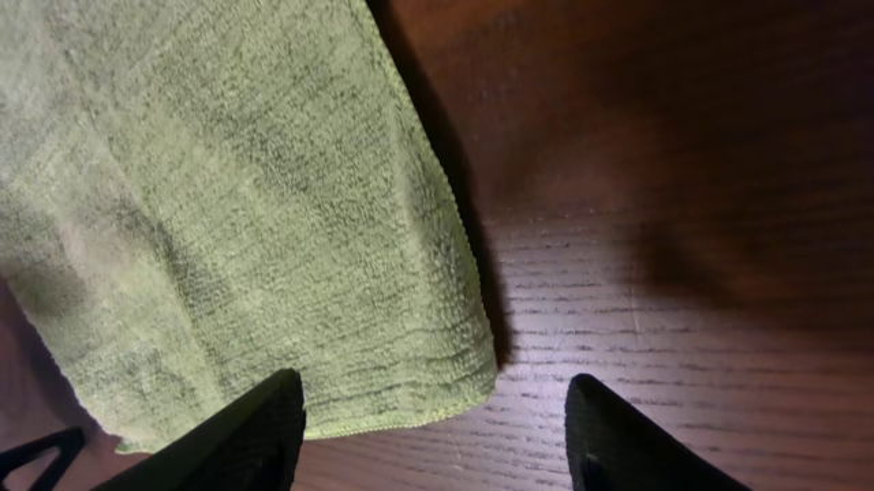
side-to-side offset of the cloth located at <235, 247> from fingertips
Reply in plain English. Answer: Roughly 76 millimetres to the left for the cloth located at <235, 247>.
Forward distance along the gripper's pointing direction, fingertips to the cloth located at <235, 247>? Tell me briefly. Answer: Roughly 81 millimetres ahead of the tips.
